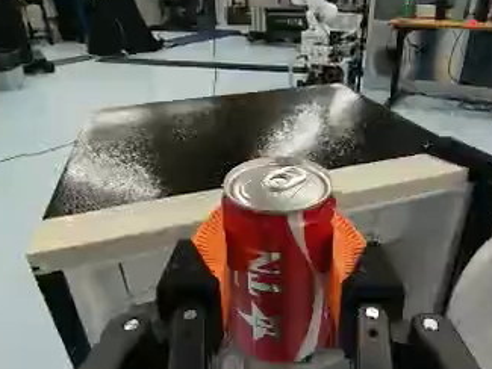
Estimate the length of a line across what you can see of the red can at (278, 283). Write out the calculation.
Actual size ≈ 10.3 cm
Edge pixels: (278, 159), (278, 360)
Size in the image = 360 − 159 = 201 px
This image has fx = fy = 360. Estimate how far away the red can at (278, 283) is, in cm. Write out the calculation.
Depth = focal length × actual size ÷ size in the image = 360 × 10.3 ÷ 201 = 18.4 cm
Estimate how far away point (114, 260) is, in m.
0.30
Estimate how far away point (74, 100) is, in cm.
329.9
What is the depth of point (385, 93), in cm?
343.2
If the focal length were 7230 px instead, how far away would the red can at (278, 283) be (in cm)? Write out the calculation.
Depth = focal length × actual size ÷ size in the image = 7230 × 10.3 ÷ 201 = 370.5 cm
